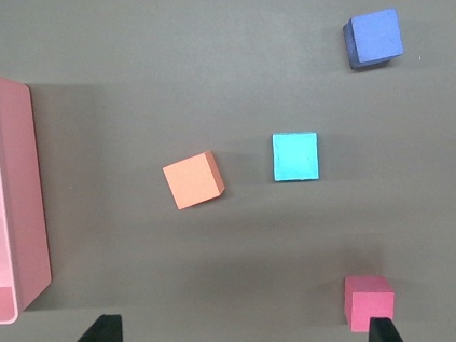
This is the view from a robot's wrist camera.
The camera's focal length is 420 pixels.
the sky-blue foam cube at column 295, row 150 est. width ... 57 mm.
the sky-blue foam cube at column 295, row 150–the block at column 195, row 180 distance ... 138 mm.
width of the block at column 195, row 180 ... 67 mm.
